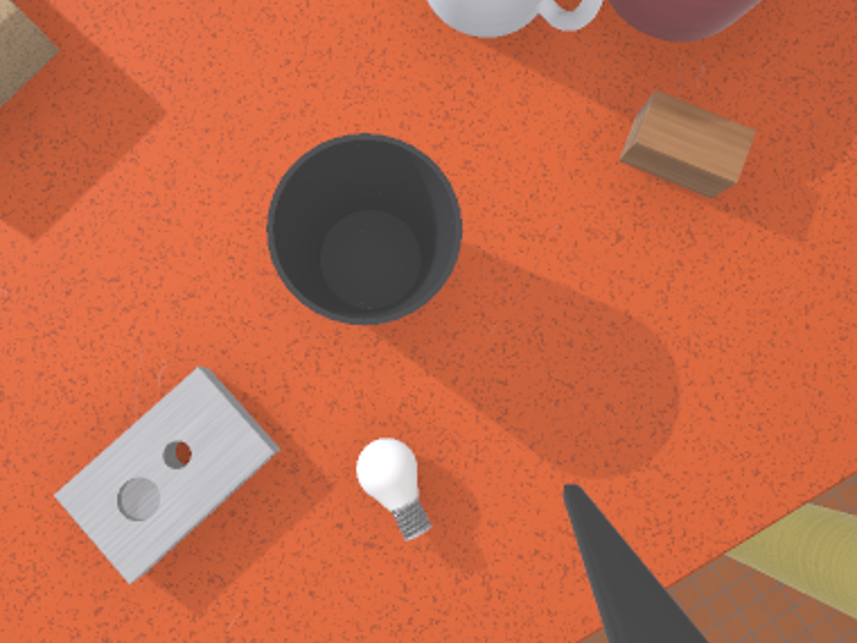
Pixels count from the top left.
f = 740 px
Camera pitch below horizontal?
About 84 deg.

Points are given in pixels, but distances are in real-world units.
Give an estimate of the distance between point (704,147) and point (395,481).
About 0.240 m.

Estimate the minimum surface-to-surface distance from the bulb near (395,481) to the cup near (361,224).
About 0.064 m.

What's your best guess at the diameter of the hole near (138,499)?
About 0.022 m.

